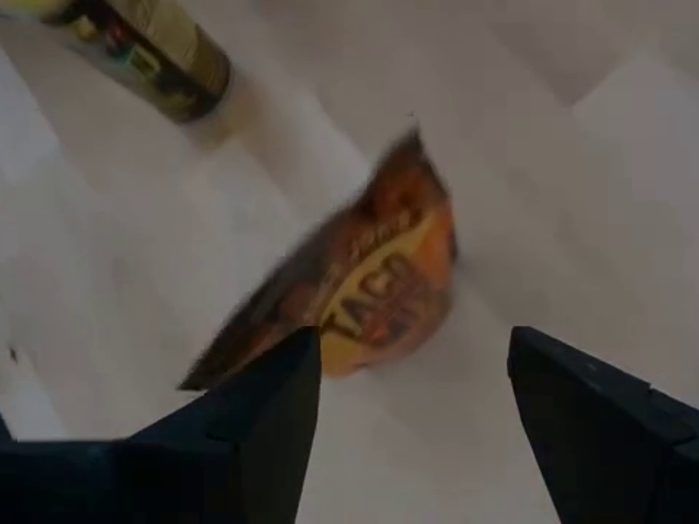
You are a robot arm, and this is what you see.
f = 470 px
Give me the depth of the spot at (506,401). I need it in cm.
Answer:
20.2cm
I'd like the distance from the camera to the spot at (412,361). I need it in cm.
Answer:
21.6cm
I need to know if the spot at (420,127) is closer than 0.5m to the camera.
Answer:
Yes
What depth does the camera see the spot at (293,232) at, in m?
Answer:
0.240m
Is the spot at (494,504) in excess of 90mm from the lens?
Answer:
Yes
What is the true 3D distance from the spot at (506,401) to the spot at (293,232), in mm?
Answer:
128mm
